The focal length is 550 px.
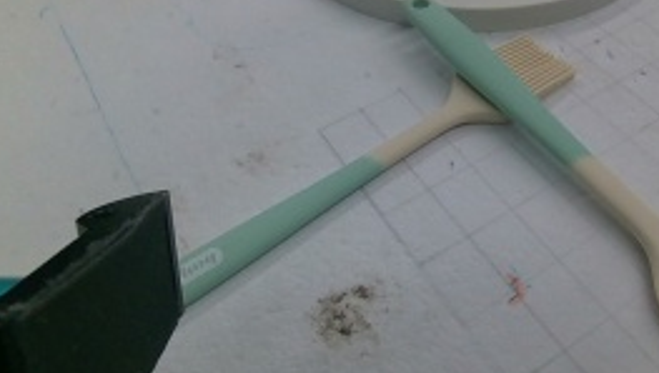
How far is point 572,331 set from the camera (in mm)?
159

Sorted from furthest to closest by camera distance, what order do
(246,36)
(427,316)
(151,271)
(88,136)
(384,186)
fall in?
(246,36) → (88,136) → (384,186) → (427,316) → (151,271)

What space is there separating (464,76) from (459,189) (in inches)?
1.91

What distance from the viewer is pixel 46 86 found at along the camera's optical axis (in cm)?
24.9

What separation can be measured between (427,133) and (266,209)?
66 mm

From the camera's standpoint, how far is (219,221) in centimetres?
19.7

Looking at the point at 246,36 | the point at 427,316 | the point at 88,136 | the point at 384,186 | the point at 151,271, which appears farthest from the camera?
the point at 246,36

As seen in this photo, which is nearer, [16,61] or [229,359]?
[229,359]

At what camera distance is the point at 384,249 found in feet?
0.60

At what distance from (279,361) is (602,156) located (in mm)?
137

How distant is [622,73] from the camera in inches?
8.59

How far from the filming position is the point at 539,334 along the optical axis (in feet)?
0.53

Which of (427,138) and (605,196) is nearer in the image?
(605,196)

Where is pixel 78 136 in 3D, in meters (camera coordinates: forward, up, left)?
(0.229, 0.020, 0.100)

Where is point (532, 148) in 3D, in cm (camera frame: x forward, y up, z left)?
(20.0, 1.4, -7.7)

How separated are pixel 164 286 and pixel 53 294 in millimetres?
29

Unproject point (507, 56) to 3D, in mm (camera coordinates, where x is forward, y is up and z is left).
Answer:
(224, 55, -76)

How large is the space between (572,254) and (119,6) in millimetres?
240

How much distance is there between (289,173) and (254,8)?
4.09 inches

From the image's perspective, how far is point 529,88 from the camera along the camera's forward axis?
0.20 metres

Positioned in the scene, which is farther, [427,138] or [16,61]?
[16,61]

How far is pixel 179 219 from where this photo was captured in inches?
7.87

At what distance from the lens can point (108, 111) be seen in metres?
0.24
